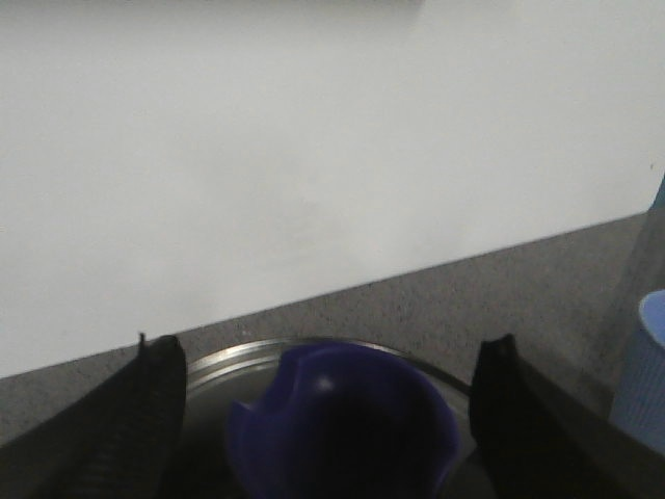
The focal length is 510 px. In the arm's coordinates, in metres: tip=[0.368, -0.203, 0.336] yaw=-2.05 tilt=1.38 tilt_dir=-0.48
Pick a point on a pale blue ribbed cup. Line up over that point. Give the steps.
Pale blue ribbed cup: pixel (638, 408)
Going straight down, the gripper lands at: (325, 468)
Gap right in the image ≈ 0.200 m
Gap up in the image ≈ 0.134 m
Image right, in the arm's axes = (cos(yaw), sin(yaw)) = (cos(-2.05), sin(-2.05)) = (-0.461, -0.887)
Image up, in the arm's axes = (-sin(yaw), cos(yaw)) = (0.887, -0.461)
Move = gap right · image right + gap up · image up = 0.200 · (-0.461, -0.887) + 0.134 · (0.887, -0.461) = (0.027, -0.239) m
Target = tip + move = (0.368, -0.203) + (0.027, -0.239) = (0.395, -0.442) m
Distance to move = √(0.027² + (-0.239)²) = 0.241 m
Lined up already (within 0.02 m)? 0.241 ≥ 0.02, so no
